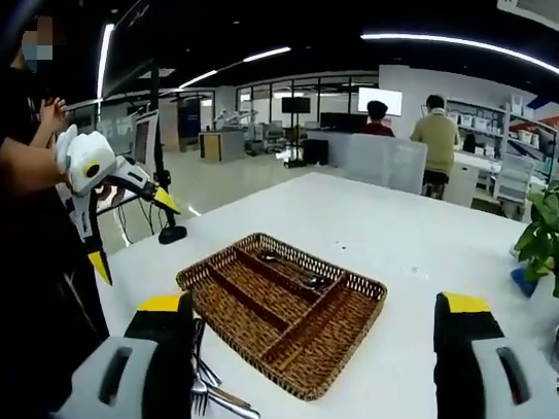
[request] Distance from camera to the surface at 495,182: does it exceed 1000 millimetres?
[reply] yes
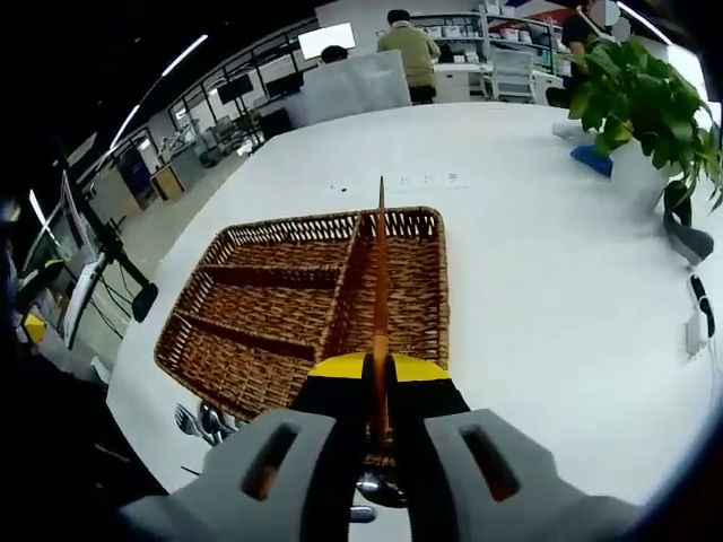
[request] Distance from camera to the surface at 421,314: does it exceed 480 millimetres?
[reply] no
